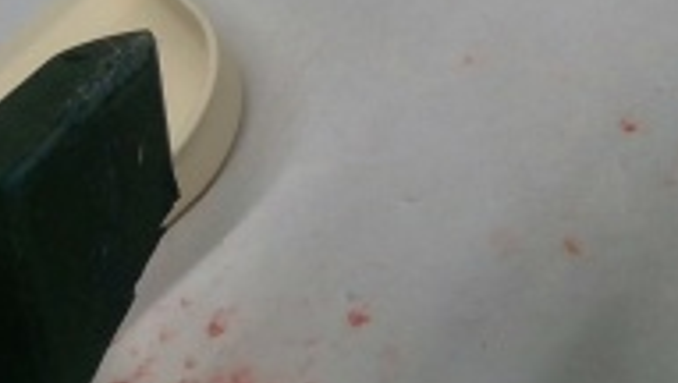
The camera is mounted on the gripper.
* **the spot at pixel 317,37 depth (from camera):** 20 cm
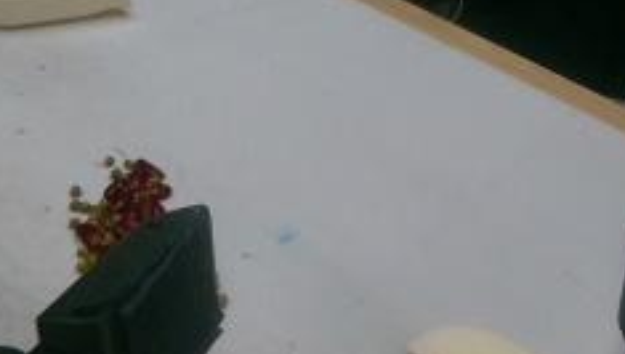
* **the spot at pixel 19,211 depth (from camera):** 25 cm
